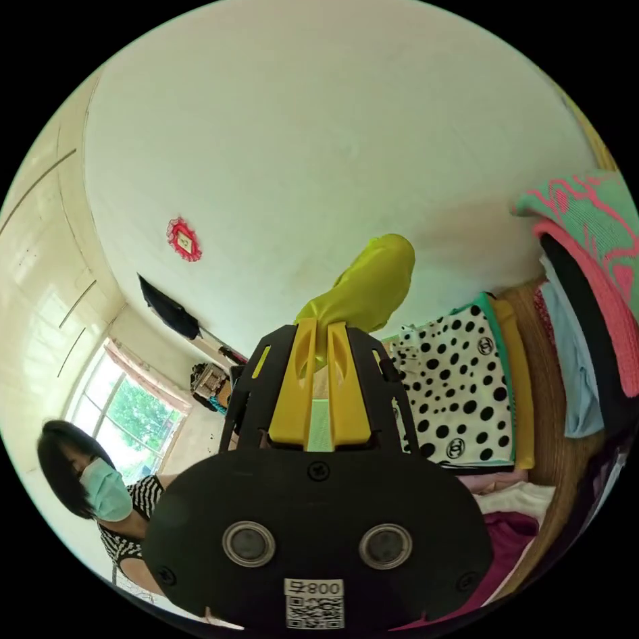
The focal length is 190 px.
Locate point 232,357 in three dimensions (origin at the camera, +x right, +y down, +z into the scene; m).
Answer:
(-1.035, 0.450, 2.108)

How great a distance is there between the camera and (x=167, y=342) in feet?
11.325

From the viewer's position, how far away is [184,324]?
179.6cm

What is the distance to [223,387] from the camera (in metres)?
3.266

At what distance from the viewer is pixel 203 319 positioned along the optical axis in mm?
1710

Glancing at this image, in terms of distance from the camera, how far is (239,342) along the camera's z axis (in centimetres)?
182.2

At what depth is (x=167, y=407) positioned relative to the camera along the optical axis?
310.2 cm

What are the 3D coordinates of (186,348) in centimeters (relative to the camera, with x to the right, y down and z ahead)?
(-279.5, 59.6, 339.3)

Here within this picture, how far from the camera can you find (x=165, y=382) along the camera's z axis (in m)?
3.149

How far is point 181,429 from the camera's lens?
304.6 centimetres

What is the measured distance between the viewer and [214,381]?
3083 millimetres

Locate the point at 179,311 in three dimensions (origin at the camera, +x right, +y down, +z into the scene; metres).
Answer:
(-1.545, -0.095, 1.771)
